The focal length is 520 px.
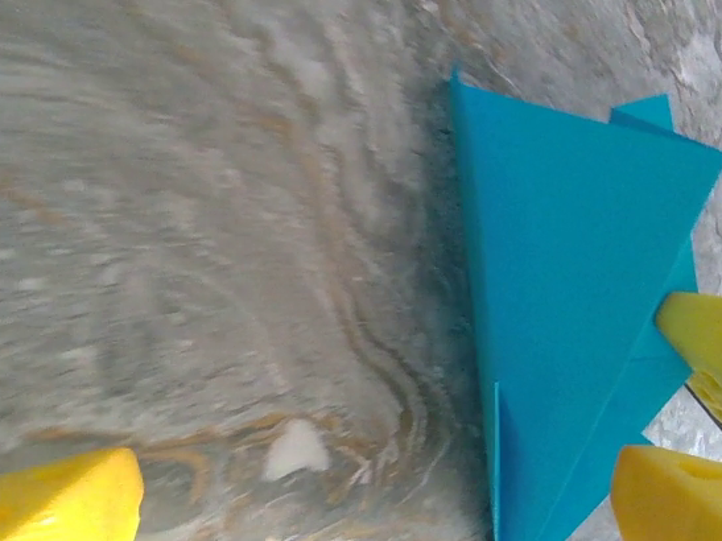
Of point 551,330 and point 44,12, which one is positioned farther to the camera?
point 551,330

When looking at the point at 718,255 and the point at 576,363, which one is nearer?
the point at 576,363

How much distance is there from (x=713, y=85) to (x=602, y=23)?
4.70 inches

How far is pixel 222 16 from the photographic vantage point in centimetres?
12.6

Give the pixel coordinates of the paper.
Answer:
[572, 297]

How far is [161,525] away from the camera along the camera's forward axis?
0.420 feet

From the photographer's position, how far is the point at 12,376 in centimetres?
10.7

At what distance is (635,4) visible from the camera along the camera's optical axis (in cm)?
23.4

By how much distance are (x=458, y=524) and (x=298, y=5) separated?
0.185 meters

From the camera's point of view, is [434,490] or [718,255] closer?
[434,490]

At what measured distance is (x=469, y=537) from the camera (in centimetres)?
20.0

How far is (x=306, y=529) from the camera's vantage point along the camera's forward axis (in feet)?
0.507

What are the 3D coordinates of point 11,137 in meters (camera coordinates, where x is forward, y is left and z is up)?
(0.104, 0.070, 0.026)

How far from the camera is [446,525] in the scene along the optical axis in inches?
7.53

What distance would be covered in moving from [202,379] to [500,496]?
12.1 centimetres

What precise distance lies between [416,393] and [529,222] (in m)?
0.069

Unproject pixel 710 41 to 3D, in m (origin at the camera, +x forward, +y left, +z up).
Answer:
(0.283, -0.192, 0.126)

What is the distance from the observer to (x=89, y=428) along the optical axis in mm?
117
